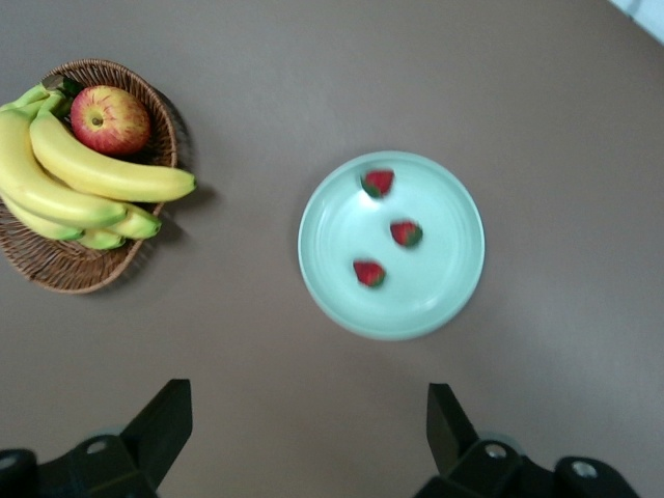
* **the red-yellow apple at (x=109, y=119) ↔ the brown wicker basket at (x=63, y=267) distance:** 207 millimetres
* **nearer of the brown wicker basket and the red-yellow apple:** the red-yellow apple
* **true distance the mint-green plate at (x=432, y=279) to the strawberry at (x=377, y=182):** 124 millimetres
